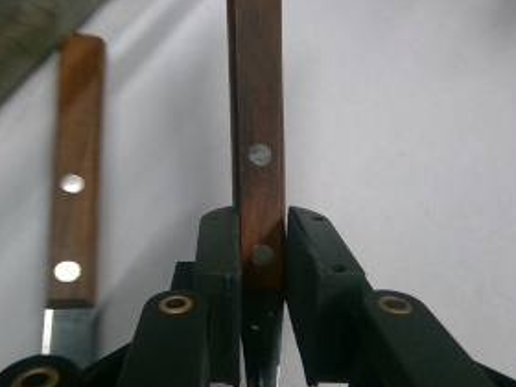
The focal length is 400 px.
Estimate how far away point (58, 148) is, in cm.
12.7
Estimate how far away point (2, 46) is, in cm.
12.7
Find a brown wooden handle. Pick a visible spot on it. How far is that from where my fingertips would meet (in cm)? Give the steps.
Where the fingertips would meet: pixel (259, 242), depth ≈ 11.4 cm
Brown wooden handle: pixel (82, 65), depth ≈ 13.8 cm
Forward = object depth − fingertip depth = 13.8 − 11.4 = 2.4 cm
Right of the fingertips ≈ -5.9 cm
Down from the fingertips ≈ -6.0 cm
Total distance = √(forward² + right² + down²) = √(2.4² + (-5.9)² + (-6.0)²) = 8.8 cm
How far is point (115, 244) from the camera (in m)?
0.128
